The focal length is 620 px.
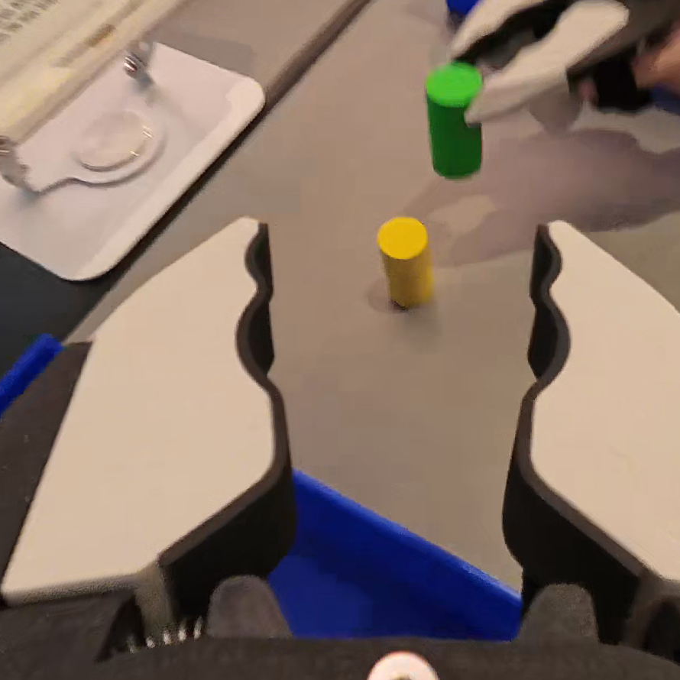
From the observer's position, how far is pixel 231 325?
0.321 ft

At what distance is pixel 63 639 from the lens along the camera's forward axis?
0.209 feet

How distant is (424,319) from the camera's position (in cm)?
40.4

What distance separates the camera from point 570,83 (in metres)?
0.282

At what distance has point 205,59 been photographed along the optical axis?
0.553 meters

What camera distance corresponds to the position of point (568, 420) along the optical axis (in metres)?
0.079

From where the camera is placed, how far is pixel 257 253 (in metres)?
0.120

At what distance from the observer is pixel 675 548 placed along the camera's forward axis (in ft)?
0.212

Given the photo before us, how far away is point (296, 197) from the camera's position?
466 millimetres
